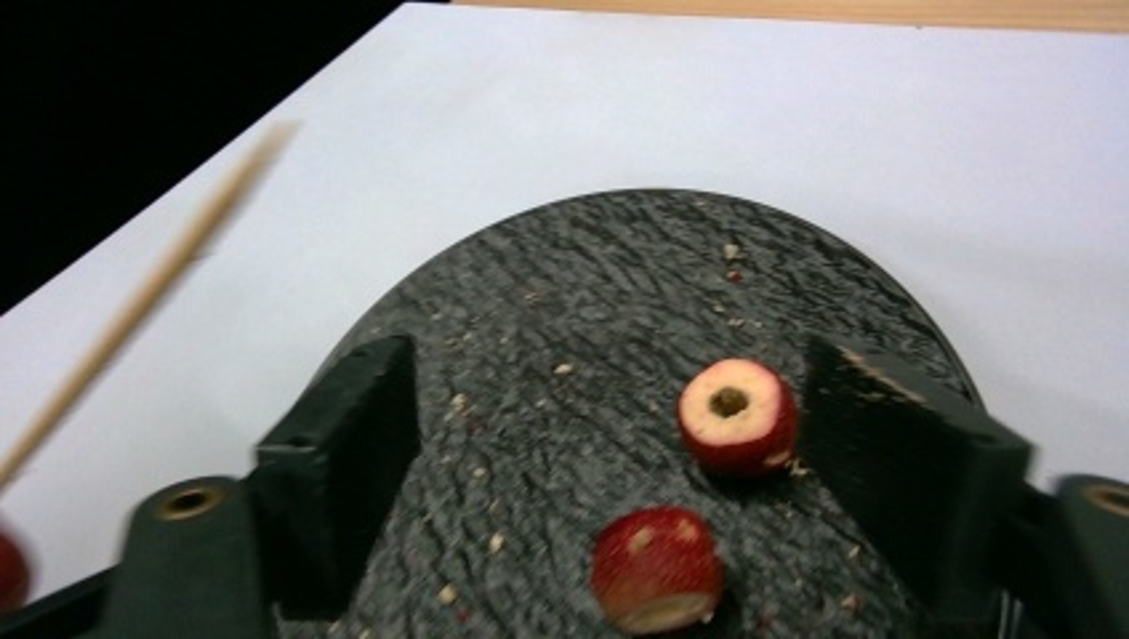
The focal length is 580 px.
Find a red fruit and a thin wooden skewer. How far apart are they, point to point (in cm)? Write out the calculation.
Red fruit: at (656, 565), depth ≈ 12.4 cm
Thin wooden skewer: at (217, 209), depth ≈ 37.4 cm
Gap across the image ≈ 27.5 cm
Depth gap = 37.4 - 12.4 = 25.0 cm
Distance = √(gap across the image² + depth gap²) = √(27.5² + 25.0²) = 37.2 cm
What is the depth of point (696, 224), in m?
0.20
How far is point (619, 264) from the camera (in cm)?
21.0
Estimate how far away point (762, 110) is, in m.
0.26
